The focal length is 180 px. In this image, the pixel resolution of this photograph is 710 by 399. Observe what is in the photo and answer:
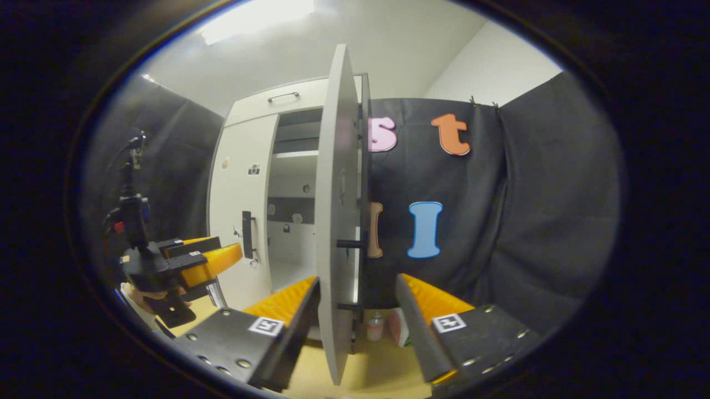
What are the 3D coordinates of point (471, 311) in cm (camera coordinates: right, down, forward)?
(6.4, 6.7, 6.5)

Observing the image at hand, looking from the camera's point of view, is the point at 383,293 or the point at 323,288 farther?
the point at 383,293

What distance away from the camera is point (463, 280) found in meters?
0.651

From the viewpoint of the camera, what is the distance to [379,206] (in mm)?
735

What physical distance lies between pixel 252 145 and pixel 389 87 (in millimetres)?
2029

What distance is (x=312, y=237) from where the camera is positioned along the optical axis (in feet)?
2.240

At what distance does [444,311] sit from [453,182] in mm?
736

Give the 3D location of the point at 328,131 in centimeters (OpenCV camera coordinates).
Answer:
(-2.3, -7.0, 13.9)

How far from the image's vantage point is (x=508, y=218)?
57.9cm

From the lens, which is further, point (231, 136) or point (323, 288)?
point (231, 136)

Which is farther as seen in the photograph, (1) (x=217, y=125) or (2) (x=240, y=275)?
(1) (x=217, y=125)

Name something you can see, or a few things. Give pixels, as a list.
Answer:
- yellow floor (376, 366)
- small bottle (375, 327)

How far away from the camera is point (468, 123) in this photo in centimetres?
67.7

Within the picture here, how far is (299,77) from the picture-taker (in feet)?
4.548

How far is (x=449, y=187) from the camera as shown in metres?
0.693

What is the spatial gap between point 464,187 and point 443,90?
4.891ft

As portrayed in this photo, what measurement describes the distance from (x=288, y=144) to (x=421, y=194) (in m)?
0.635

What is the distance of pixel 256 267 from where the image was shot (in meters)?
0.395
